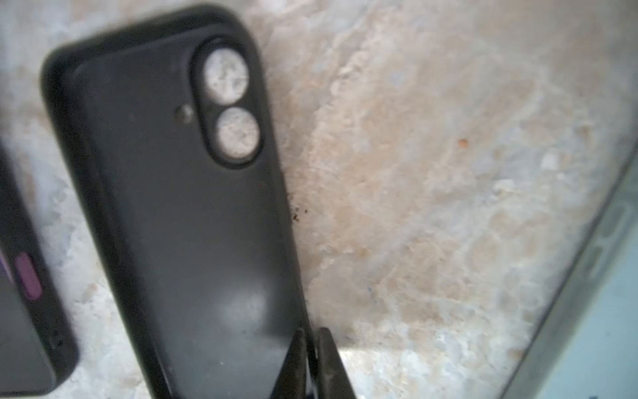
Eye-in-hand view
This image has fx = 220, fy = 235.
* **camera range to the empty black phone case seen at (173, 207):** 0.090 meters
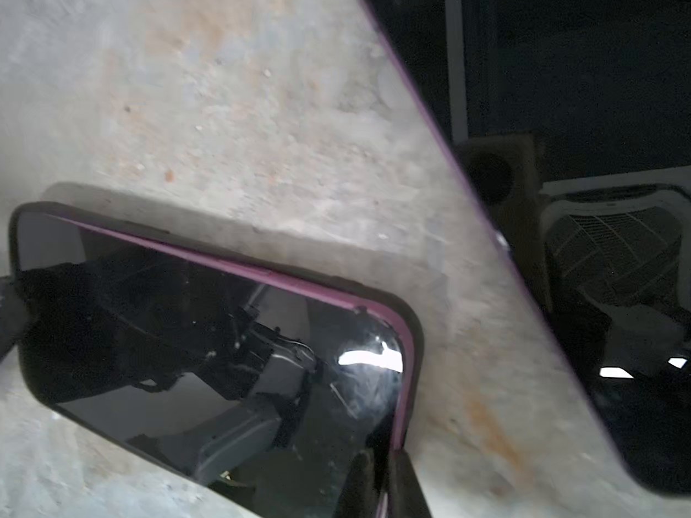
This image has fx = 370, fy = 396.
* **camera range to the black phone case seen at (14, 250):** 0.143 meters
